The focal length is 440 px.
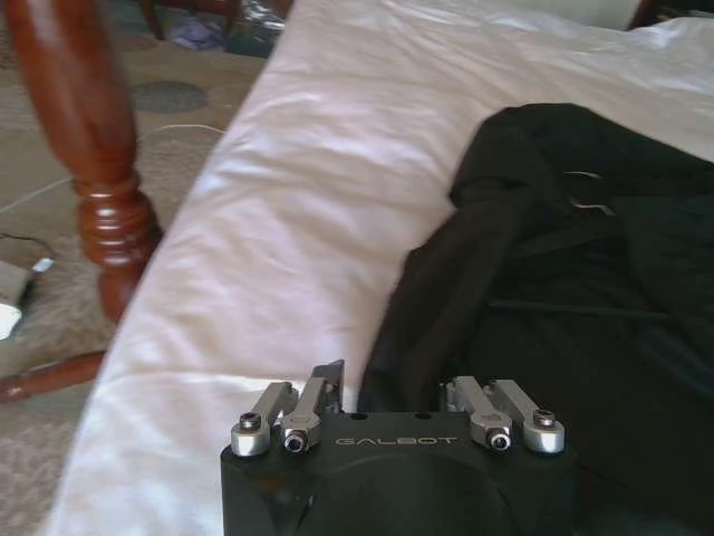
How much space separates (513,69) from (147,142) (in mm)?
1360

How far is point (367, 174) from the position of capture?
45.4cm

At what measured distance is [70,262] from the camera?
44.99 inches

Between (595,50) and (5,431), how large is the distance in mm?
1507

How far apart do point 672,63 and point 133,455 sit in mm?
1400

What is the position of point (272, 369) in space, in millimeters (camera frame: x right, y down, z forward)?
(-52, 56, 261)

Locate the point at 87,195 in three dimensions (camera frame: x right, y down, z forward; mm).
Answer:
(-327, -93, 522)

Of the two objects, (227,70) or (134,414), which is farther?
(227,70)

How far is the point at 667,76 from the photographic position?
3.233ft

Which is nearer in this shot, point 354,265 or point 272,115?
point 354,265

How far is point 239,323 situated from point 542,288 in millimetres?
224

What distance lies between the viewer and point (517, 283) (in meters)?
0.34

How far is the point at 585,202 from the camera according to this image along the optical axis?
0.42 m

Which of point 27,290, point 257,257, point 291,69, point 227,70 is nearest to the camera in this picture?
point 257,257

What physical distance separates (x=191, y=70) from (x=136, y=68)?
25.1 cm

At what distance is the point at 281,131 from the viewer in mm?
499

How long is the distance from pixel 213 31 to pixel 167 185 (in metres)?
1.52

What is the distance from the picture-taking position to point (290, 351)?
273 millimetres

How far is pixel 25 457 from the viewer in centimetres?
78.3

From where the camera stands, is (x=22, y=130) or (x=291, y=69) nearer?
(x=291, y=69)

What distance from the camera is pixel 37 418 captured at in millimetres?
838

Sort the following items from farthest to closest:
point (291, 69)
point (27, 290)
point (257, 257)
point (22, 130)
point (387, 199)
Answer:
point (22, 130)
point (27, 290)
point (291, 69)
point (387, 199)
point (257, 257)

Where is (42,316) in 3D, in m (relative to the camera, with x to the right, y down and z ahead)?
(-0.733, 0.099, 1.006)
